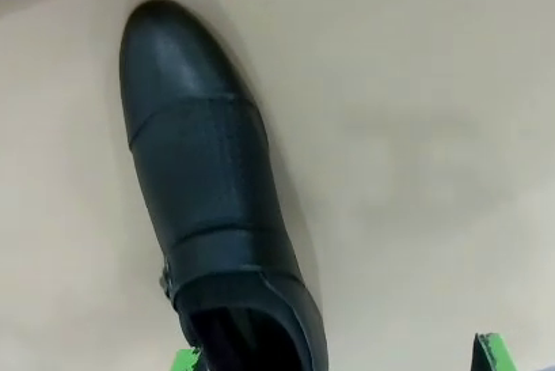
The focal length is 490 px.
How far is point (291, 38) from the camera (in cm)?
29.2
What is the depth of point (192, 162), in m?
0.260
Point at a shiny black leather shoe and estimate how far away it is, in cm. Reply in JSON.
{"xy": [234, 284], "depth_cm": 23.8}
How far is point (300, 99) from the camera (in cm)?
30.5
